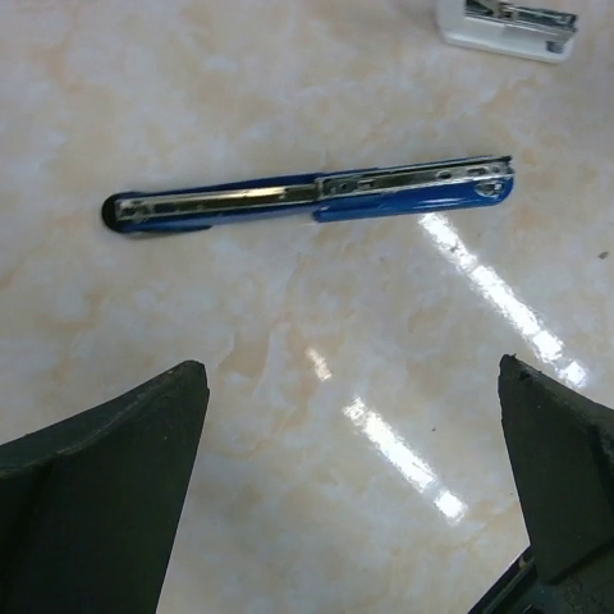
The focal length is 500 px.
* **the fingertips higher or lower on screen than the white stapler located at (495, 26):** lower
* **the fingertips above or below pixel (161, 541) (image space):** above
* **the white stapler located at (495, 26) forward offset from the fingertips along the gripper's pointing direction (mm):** 311
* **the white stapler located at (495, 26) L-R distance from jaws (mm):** right 105
